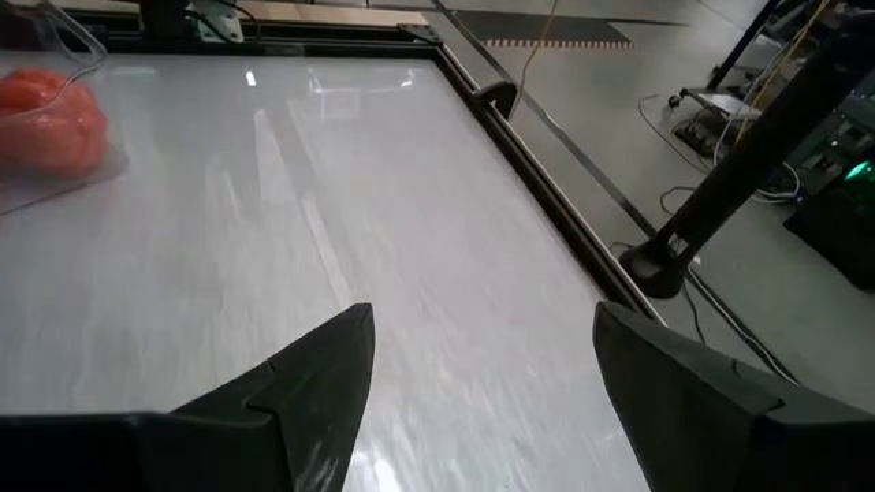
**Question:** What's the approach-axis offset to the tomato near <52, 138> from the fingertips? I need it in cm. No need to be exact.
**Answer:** 27

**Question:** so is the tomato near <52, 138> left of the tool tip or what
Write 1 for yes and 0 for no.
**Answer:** 1

